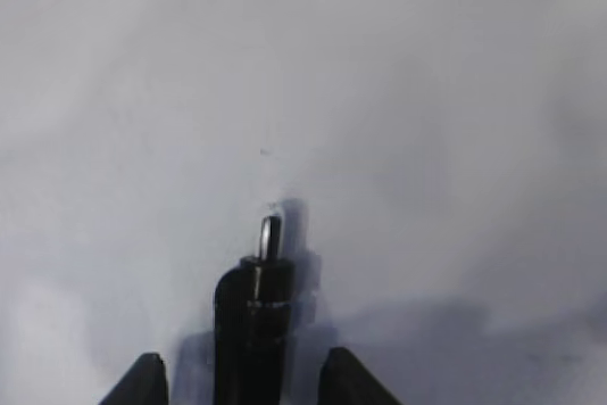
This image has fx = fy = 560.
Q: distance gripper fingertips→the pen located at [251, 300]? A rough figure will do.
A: 18 millimetres.
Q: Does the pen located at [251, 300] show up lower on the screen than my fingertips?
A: No.
